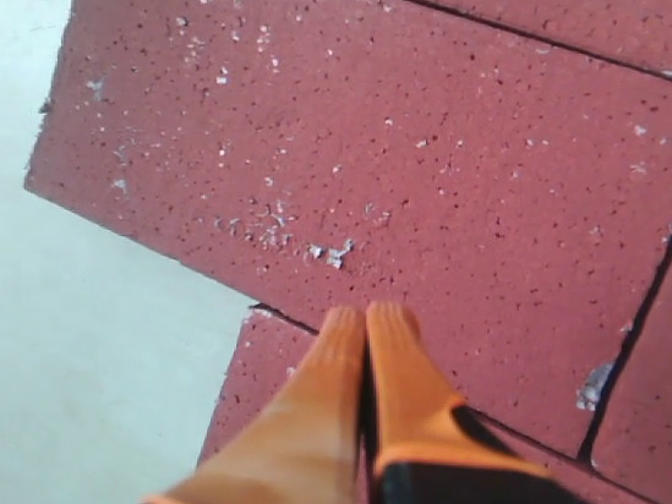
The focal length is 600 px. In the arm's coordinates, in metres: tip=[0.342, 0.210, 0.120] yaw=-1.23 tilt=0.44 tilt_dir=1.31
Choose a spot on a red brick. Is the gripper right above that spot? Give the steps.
Red brick: pixel (257, 110)
Going straight down, the gripper lands at: (460, 261)
Gap right in the image ≈ -0.078 m
Gap up in the image ≈ 0.049 m
Image right, in the arm's axes = (cos(yaw), sin(yaw)) = (cos(-1.23), sin(-1.23)) = (0.334, -0.942)
Image up, in the arm's axes = (-sin(yaw), cos(yaw)) = (0.942, 0.334)
Move = gap right × image right + gap up × image up = -0.078 × (0.334, -0.942) + 0.049 × (0.942, 0.334) = (0.020, 0.090) m
New position = tip + move = (0.342, 0.210) + (0.020, 0.090) = (0.362, 0.300) m
Length of the move = √(0.020² + 0.090²) = 0.092 m
Lined up (within 0.02 m)? 0.092 ≥ 0.02, so no
